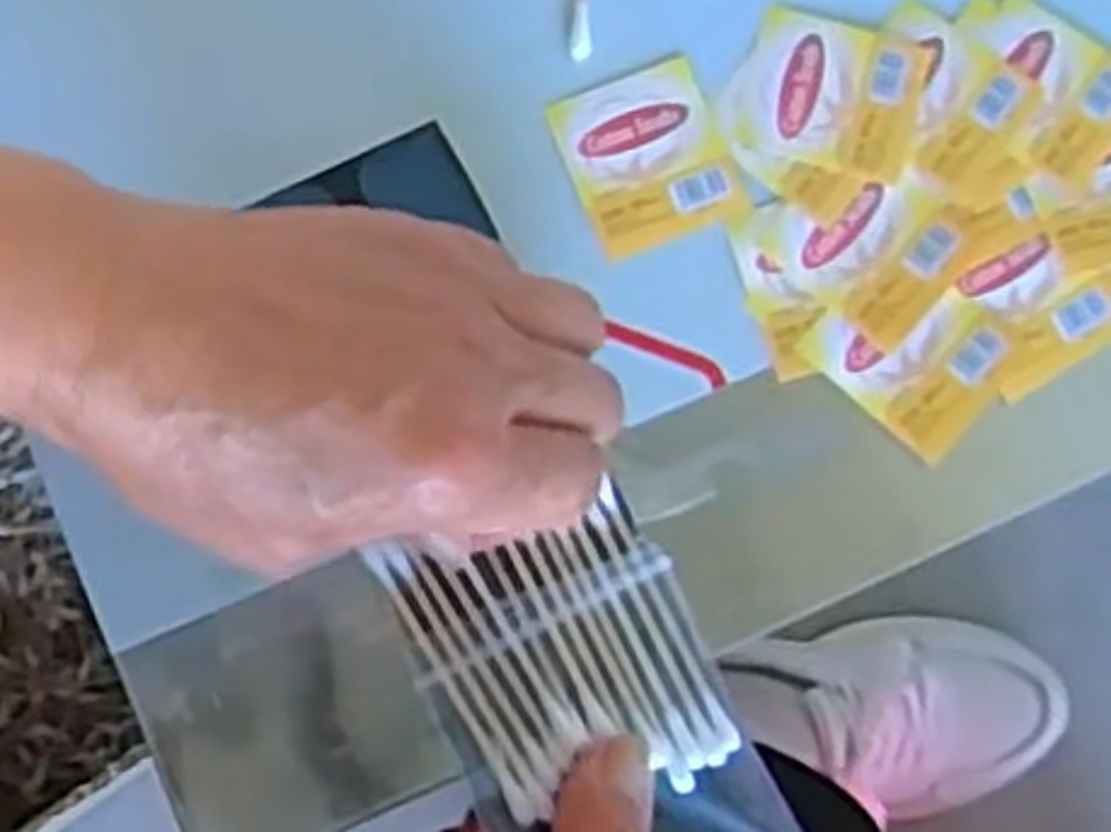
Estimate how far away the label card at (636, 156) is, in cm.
39.5
